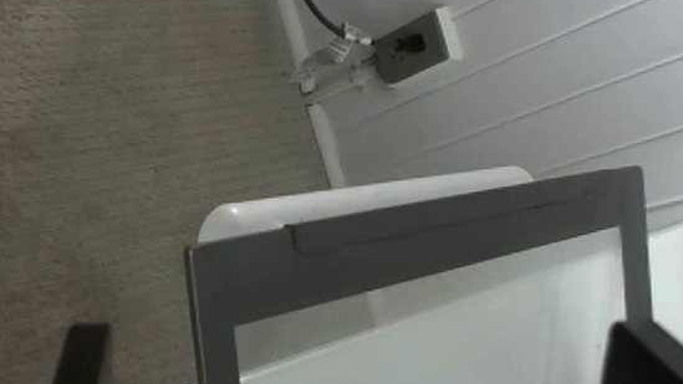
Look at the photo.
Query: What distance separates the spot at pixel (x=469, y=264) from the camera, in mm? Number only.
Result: 351
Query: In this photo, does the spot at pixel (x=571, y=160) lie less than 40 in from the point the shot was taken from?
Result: No.
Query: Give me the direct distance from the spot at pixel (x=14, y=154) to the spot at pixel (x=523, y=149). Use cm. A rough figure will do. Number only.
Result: 68
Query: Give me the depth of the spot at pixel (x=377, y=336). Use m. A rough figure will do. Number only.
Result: 0.31
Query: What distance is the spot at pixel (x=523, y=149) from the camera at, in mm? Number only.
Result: 1309
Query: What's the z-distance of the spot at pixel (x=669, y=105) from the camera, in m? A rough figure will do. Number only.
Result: 1.19
